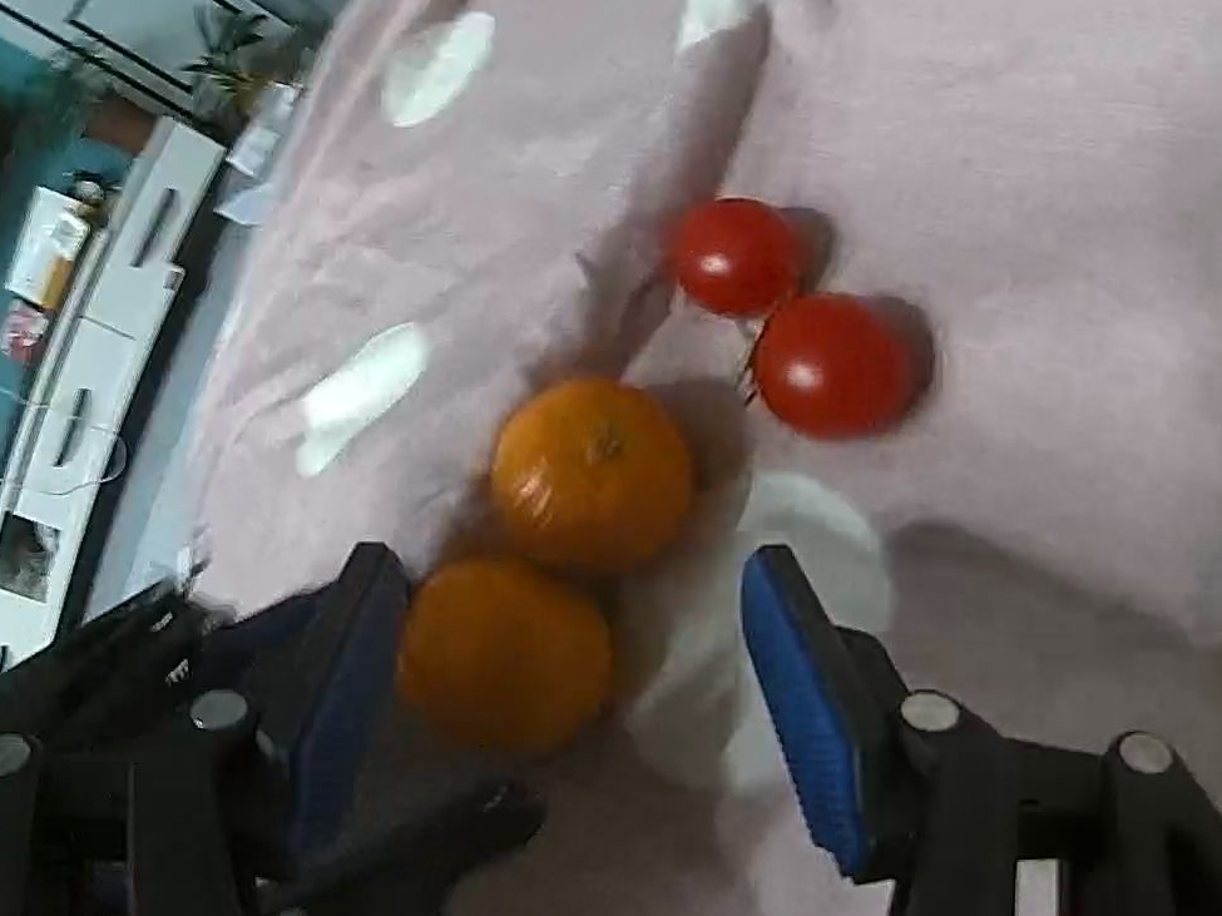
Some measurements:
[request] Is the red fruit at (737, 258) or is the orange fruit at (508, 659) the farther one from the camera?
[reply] The red fruit is farther.
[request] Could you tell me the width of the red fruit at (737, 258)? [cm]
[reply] I'd say 3.1 cm.
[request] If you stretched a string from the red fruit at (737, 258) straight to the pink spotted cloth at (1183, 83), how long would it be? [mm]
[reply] 111 mm
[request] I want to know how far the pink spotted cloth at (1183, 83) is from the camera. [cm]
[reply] Roughly 11.5 cm.
